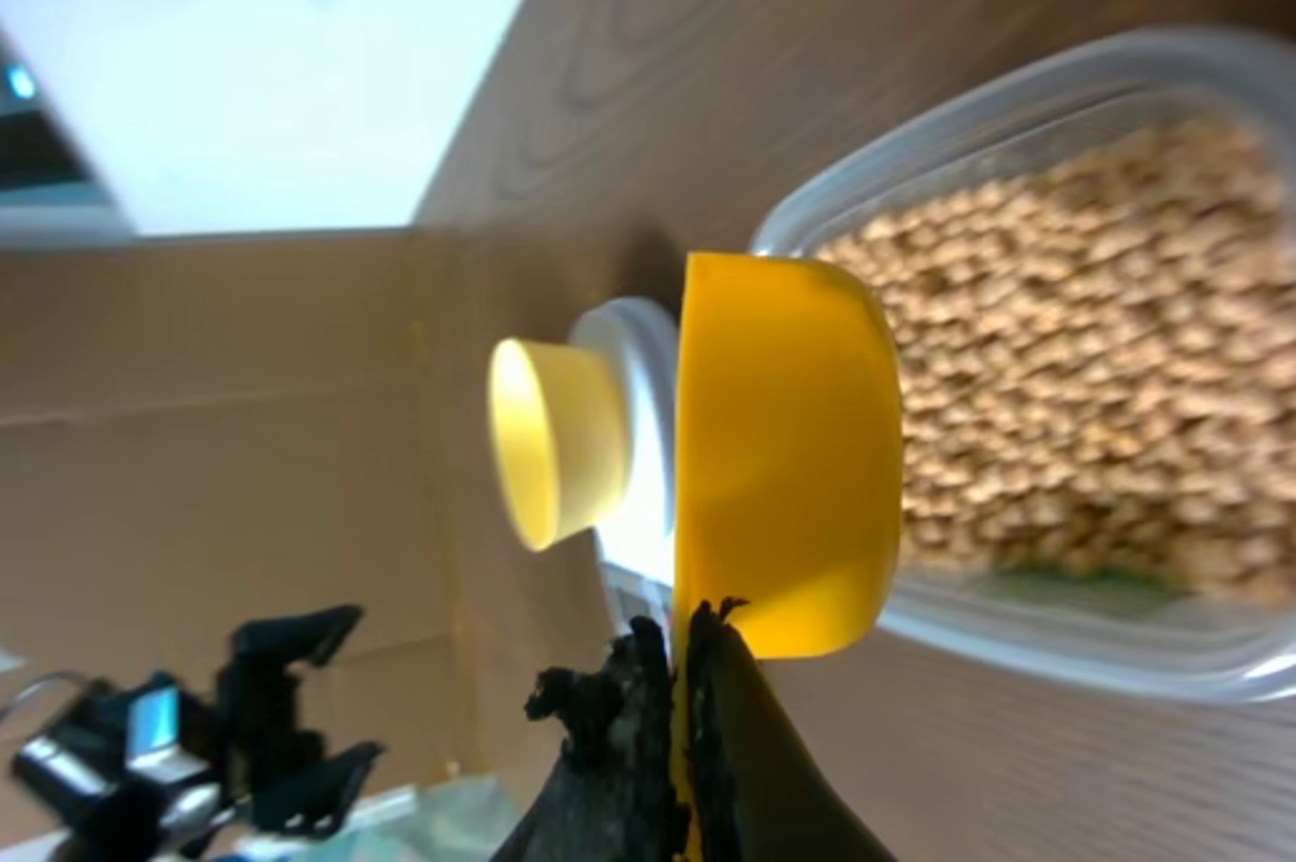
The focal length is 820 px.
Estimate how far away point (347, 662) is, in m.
1.145
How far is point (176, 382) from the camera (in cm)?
108.3
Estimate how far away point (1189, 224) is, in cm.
15.4
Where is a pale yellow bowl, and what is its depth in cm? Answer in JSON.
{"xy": [557, 419], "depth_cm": 41.1}
